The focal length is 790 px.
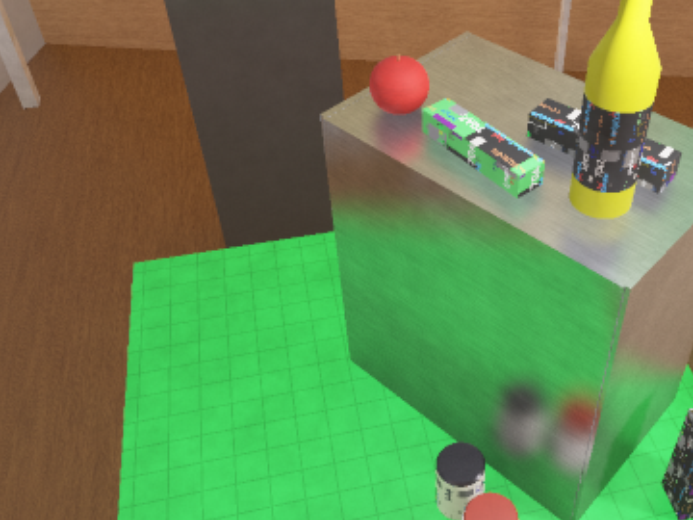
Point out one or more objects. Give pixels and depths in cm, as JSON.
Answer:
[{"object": "can", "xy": [459, 478], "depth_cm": 115.0}, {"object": "bottle", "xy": [618, 101], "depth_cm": 78.8}]

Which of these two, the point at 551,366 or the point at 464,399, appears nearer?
the point at 551,366

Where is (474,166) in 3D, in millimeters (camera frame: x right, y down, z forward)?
(161, -118, 983)

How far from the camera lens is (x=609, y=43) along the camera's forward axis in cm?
77.2

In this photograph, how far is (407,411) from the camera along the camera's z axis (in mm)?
1373

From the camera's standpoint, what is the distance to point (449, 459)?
1174 millimetres

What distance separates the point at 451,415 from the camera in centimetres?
128.4

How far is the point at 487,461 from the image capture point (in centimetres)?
127.6

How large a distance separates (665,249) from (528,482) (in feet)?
1.678

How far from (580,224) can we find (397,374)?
543 millimetres

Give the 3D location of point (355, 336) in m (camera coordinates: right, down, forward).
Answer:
(0.017, 0.132, 1.391)

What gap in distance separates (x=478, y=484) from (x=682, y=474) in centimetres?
30.7

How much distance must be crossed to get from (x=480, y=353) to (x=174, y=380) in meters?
0.612

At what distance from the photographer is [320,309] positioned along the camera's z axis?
5.115ft

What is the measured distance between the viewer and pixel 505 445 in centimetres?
120.6

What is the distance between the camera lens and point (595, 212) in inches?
35.37
